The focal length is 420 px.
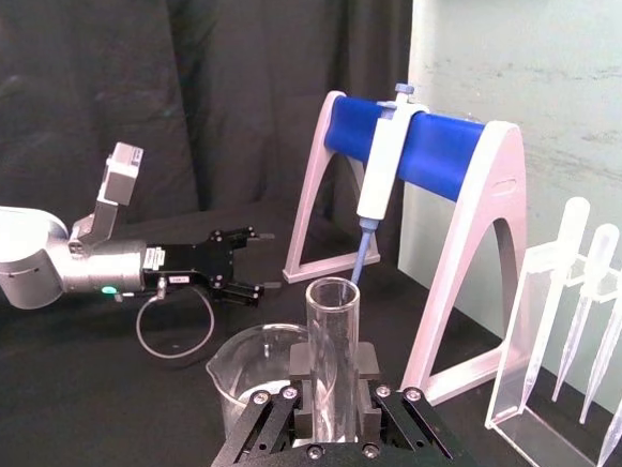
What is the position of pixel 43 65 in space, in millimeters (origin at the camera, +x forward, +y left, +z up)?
(680, 446, 280)

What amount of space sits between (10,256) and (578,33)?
2.608 ft

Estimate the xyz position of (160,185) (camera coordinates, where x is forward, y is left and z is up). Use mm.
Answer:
(848, 308, 97)

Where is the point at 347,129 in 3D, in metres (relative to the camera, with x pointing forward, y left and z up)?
(0.530, -0.046, 0.132)

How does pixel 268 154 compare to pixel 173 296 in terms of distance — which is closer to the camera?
pixel 173 296

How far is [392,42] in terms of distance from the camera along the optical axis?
2.868ft

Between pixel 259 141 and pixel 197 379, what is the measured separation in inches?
22.50

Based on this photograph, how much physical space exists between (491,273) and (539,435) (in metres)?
0.541

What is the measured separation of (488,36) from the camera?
2.503 ft

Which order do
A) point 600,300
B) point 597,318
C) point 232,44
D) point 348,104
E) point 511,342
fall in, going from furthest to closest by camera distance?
point 232,44 > point 597,318 > point 348,104 > point 511,342 > point 600,300

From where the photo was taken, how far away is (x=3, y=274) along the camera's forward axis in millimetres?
404

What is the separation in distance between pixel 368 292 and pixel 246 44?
534 mm

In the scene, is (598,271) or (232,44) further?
(232,44)

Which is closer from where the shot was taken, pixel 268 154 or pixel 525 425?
pixel 525 425

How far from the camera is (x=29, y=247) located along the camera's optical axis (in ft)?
1.334

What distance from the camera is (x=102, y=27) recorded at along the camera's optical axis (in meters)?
0.691

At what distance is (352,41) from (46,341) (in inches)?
30.01

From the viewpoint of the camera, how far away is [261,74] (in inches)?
33.20

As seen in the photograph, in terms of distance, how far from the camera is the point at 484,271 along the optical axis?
3.008 ft

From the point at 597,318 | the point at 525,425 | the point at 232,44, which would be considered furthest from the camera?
the point at 232,44

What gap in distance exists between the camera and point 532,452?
382 millimetres

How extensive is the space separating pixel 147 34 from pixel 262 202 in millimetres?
403

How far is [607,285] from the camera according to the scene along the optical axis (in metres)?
0.292
